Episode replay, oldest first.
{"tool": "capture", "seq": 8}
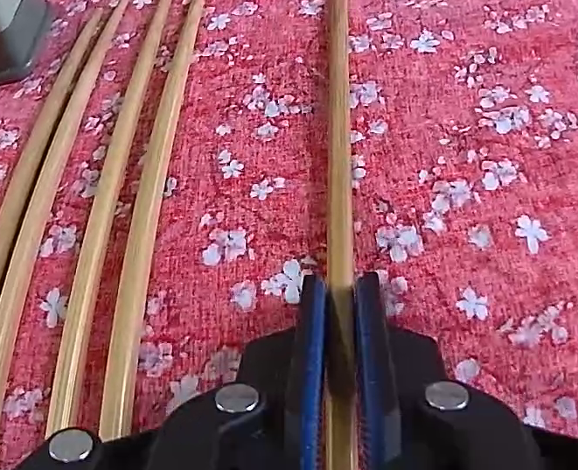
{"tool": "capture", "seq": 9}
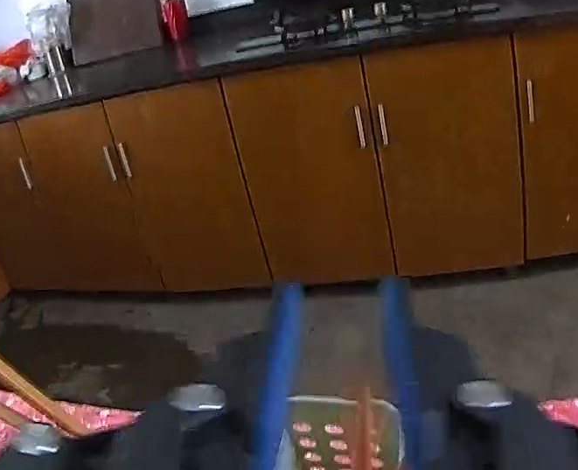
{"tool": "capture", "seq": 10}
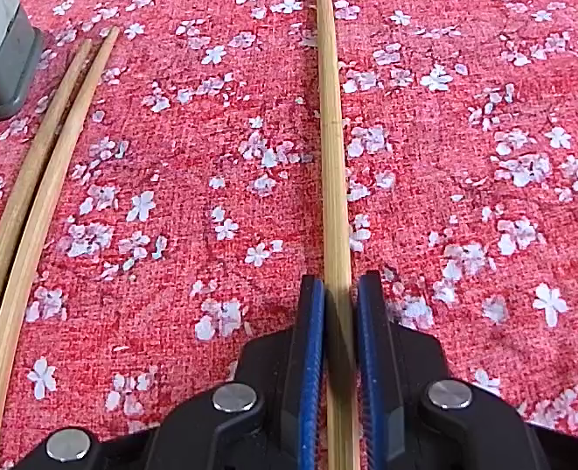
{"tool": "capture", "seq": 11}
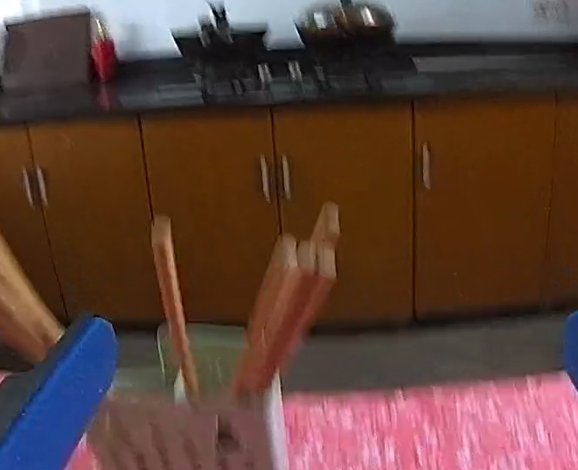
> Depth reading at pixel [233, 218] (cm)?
156.5 centimeters
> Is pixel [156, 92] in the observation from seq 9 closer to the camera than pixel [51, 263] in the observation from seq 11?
yes
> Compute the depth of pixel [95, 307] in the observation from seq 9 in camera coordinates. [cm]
193.9 centimeters
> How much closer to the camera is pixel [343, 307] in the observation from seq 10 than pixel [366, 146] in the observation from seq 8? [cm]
3.2 centimeters
